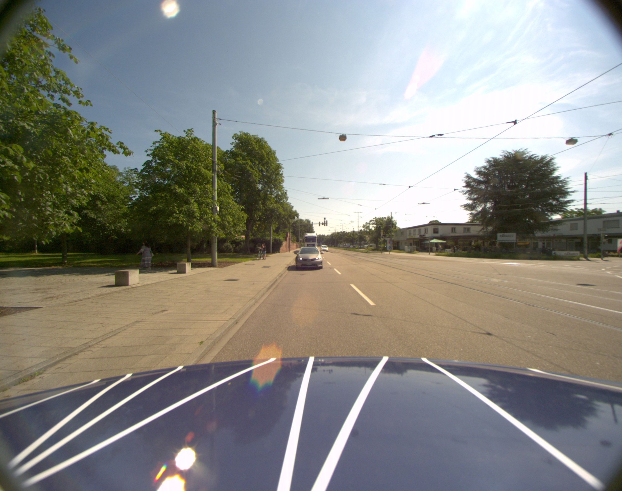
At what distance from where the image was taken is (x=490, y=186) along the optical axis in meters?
41.4

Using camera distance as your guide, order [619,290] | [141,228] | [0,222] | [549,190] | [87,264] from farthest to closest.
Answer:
[549,190]
[87,264]
[141,228]
[619,290]
[0,222]

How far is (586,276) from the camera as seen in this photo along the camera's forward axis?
1185 centimetres

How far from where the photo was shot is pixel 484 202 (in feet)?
133

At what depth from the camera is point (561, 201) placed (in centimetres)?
3518

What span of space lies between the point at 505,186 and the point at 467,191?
546cm

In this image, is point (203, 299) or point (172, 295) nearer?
point (203, 299)

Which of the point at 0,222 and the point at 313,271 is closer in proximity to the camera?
the point at 0,222

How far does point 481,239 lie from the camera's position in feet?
158

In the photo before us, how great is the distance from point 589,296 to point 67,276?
20.2 m

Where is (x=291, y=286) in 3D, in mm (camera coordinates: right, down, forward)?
(-839, 1551, 8717)

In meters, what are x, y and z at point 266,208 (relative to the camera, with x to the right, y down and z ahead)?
(-5.10, -4.32, 24.22)

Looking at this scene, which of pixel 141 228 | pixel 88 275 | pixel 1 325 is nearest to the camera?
pixel 1 325

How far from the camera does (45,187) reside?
5.52 meters

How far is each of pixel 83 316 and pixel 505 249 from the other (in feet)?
166

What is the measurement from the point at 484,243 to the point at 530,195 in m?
15.0

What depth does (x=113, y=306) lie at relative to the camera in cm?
552

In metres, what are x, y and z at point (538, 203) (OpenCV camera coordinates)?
(34.32, -6.76, 33.15)

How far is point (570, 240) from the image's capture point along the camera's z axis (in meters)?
45.3

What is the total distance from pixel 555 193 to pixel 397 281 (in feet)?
134

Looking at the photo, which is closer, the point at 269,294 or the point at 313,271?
the point at 269,294

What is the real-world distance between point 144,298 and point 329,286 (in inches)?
238

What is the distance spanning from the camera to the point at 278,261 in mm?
19728
